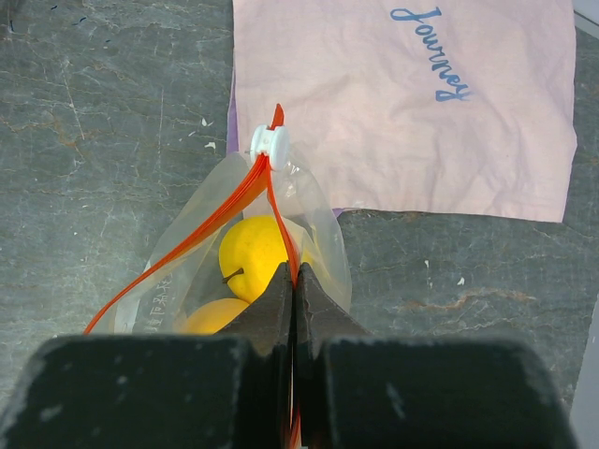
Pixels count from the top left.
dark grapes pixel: not visible
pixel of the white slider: [269, 142]
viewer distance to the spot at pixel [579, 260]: 448 millimeters
